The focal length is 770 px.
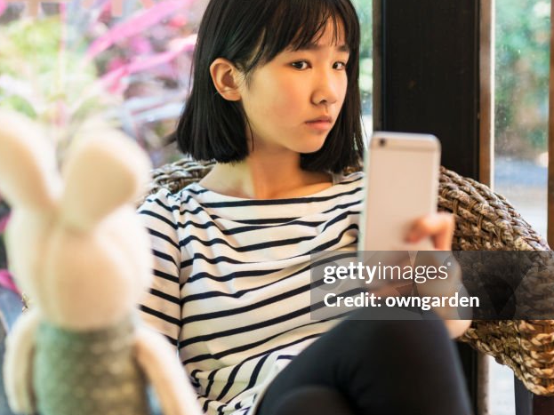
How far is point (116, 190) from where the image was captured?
60cm

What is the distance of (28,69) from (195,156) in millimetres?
503

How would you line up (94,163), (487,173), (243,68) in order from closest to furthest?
1. (94,163)
2. (243,68)
3. (487,173)

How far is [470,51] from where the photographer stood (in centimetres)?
136

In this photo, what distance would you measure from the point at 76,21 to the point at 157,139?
29 centimetres

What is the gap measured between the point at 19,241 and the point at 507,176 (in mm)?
1024

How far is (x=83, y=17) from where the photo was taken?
154 centimetres

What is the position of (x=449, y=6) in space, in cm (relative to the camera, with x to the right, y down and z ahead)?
(30, -35, 136)

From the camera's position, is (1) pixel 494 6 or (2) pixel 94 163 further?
(1) pixel 494 6

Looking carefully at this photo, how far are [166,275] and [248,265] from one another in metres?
0.13

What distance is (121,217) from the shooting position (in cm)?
67

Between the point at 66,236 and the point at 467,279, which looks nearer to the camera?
the point at 66,236

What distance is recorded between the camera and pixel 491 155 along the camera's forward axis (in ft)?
4.69

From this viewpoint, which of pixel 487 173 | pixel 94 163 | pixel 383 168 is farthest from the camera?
pixel 487 173

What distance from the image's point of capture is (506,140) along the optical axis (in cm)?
143

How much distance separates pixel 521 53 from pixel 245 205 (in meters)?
0.57

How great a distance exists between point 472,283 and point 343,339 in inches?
19.1

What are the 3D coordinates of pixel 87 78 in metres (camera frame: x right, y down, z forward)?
(-0.39, -0.27, 1.57)

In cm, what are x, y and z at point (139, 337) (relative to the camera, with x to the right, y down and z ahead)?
(-12, 12, 69)

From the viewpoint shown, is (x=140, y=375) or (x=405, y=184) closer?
(x=140, y=375)

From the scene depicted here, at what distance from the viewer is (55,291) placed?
24.7 inches

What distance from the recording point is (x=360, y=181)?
4.24ft

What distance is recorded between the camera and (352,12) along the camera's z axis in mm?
1189
